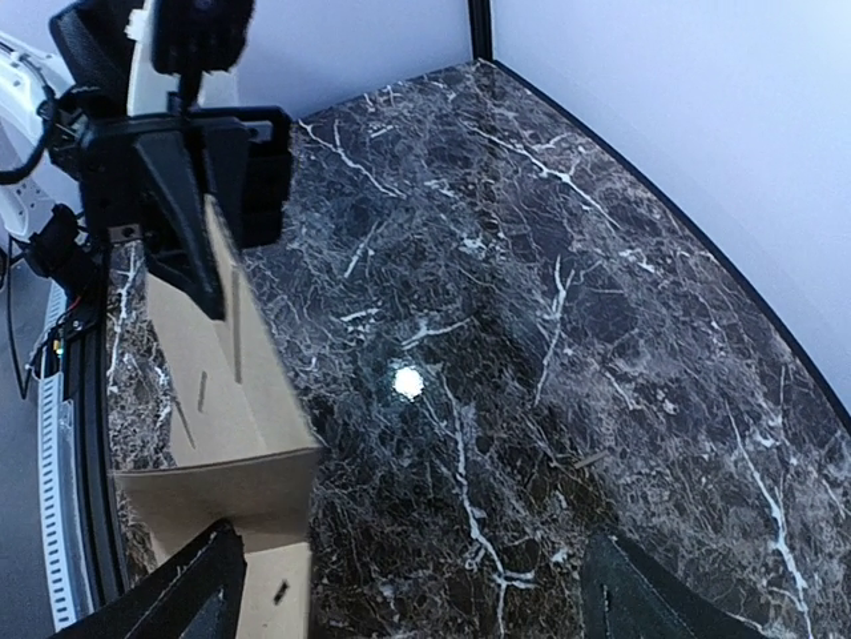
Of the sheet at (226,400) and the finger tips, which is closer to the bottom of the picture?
The finger tips.
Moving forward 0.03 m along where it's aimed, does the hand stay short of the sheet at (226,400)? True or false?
True.
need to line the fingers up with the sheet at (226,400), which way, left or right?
left
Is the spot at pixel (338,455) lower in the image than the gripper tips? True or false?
False.
